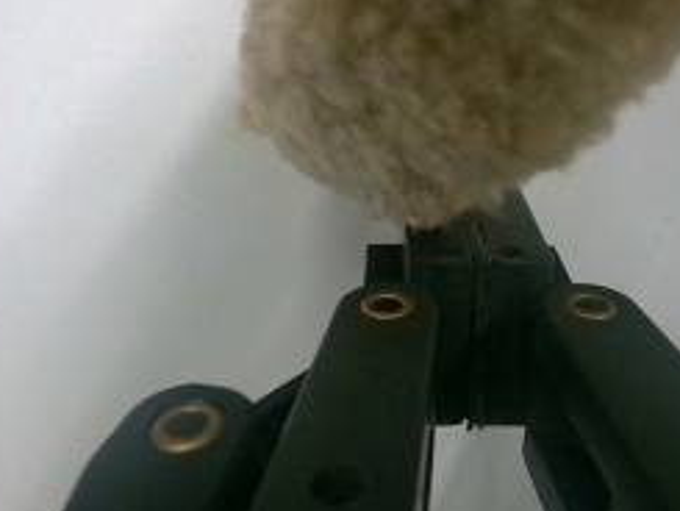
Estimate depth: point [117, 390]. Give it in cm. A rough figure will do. ~12 cm
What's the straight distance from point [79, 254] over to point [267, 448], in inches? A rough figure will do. ~3 in
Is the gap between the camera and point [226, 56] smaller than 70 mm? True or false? False
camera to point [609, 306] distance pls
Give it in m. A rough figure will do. ~0.08 m
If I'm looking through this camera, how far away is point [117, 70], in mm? ~132 mm
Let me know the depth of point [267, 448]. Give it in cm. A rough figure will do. ~7 cm
